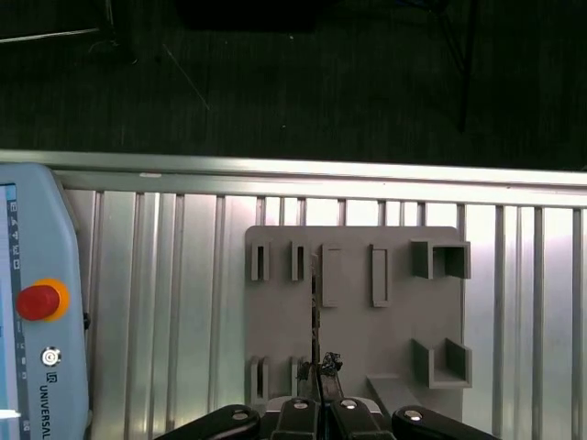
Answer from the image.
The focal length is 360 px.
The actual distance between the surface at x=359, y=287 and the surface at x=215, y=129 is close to 94 centimetres.
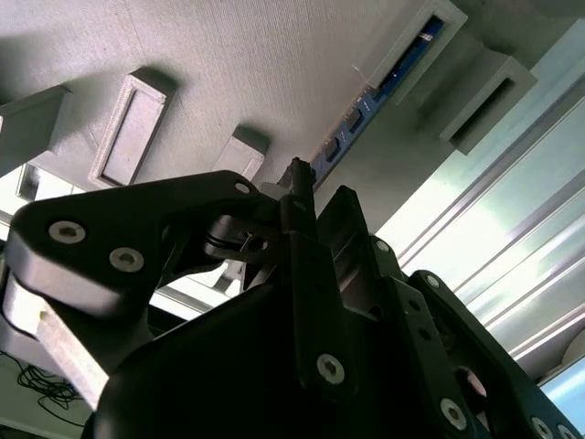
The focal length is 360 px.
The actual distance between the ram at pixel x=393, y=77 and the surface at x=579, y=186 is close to 13 centimetres.
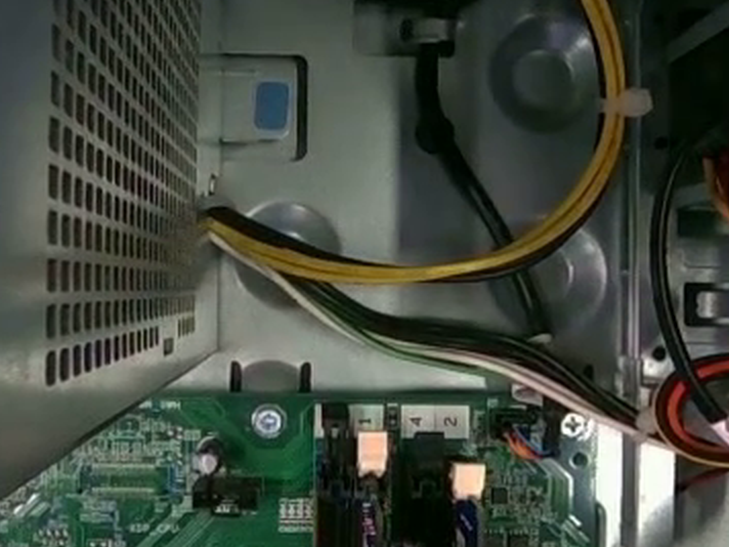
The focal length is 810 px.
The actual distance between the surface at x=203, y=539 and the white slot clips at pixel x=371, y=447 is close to 5 centimetres.
